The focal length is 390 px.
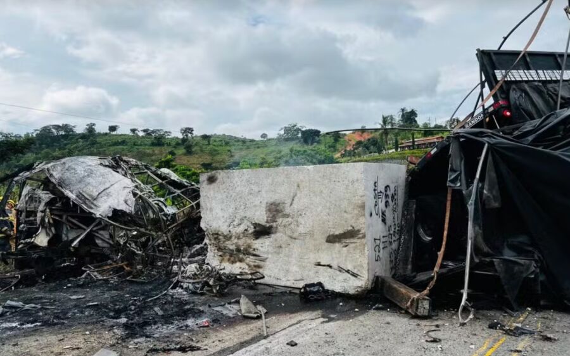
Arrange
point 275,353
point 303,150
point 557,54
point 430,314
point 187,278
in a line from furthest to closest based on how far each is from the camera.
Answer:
point 303,150
point 557,54
point 187,278
point 430,314
point 275,353

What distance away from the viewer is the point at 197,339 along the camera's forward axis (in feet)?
13.9

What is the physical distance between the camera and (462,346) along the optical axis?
377cm

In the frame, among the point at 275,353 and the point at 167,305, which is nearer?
the point at 275,353

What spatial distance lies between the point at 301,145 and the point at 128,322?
19496 millimetres

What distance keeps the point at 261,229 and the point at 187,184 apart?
16.5 feet

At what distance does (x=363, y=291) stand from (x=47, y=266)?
6593mm

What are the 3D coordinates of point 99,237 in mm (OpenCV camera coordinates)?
(-4072, 1311, 8547)

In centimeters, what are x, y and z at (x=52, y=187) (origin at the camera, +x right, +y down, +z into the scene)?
(-523, 22, 877)

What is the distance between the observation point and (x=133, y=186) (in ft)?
29.2

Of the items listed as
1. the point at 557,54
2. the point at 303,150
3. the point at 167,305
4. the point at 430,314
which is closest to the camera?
the point at 430,314

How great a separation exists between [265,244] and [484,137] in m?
3.62

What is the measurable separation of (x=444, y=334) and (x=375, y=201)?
6.87ft

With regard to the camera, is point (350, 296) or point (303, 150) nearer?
point (350, 296)

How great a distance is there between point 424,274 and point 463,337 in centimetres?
141

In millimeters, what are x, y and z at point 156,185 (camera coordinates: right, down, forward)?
(-3443, 195, 10422)

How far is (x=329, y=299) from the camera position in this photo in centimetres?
555

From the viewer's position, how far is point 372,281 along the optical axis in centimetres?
550

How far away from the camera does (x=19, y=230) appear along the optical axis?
830 cm

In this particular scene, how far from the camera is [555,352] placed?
11.7 feet

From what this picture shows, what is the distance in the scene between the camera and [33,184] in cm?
927

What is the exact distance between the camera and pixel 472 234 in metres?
4.66

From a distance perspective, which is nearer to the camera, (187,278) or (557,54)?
(187,278)
